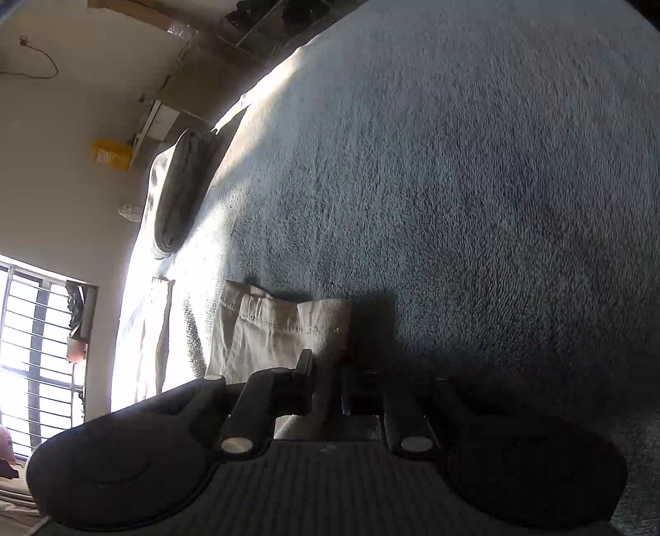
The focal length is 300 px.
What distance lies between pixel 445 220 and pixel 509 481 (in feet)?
0.37

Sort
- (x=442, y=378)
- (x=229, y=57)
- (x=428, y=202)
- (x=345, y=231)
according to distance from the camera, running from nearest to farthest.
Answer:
(x=442, y=378)
(x=428, y=202)
(x=345, y=231)
(x=229, y=57)

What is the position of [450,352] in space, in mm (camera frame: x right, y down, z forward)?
(50, 27, 116)

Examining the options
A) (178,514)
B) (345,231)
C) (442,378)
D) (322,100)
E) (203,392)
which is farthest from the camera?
(322,100)

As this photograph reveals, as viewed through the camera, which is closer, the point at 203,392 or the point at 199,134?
the point at 203,392

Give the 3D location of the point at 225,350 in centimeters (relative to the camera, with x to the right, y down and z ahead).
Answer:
(-7.1, 4.5, 20.1)

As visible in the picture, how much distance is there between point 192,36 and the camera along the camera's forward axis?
36.36 inches

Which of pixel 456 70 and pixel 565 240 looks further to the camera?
pixel 456 70

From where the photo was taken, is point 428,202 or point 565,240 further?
point 428,202

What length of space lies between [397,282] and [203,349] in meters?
0.20

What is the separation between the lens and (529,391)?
0.09 metres

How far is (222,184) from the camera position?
363mm

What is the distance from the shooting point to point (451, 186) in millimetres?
134

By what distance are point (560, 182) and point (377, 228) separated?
97mm

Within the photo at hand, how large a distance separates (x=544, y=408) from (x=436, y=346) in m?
0.05

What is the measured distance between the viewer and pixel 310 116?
0.25m

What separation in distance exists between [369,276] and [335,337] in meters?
0.04

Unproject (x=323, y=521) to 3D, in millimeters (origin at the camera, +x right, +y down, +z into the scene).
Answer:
(-1, 40, 40)

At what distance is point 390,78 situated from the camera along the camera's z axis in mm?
188

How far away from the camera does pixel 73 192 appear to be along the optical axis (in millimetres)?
1291

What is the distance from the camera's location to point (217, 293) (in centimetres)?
27.6

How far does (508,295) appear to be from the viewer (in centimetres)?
10.4

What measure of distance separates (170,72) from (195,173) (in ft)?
4.13
